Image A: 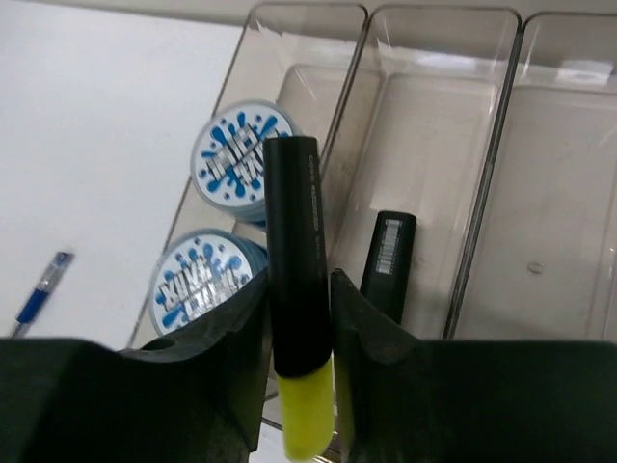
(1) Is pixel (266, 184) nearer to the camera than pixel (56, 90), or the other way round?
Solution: pixel (266, 184)
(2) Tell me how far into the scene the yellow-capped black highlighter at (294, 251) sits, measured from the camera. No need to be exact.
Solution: approx. 5 inches
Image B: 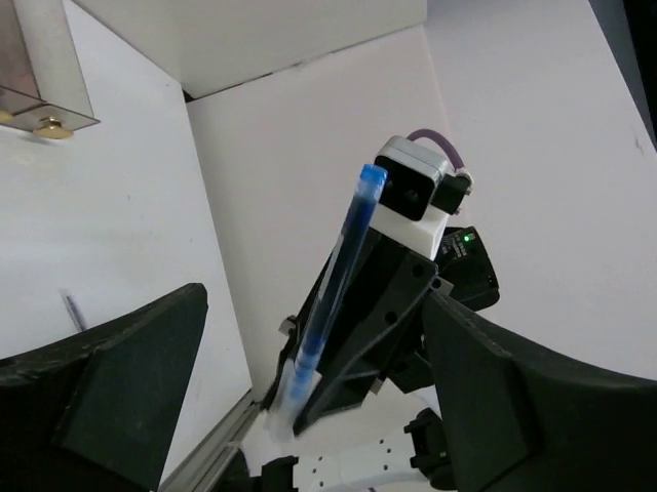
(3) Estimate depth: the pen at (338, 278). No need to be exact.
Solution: approx. 6 inches
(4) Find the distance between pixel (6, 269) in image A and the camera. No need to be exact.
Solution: approx. 13 inches
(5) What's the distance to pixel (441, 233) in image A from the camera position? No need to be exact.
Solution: approx. 9 inches
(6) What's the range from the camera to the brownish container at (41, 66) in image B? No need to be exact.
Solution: approx. 17 inches
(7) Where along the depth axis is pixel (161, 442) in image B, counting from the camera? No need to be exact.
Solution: approx. 4 inches
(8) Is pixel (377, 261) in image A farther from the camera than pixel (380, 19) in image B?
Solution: nope
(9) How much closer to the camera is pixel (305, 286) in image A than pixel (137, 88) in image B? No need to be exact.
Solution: 23 inches
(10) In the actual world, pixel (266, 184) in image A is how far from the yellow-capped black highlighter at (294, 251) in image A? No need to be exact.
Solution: approx. 1 inch
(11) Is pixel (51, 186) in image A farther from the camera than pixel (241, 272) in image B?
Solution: nope
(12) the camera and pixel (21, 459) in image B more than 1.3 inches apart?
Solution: yep
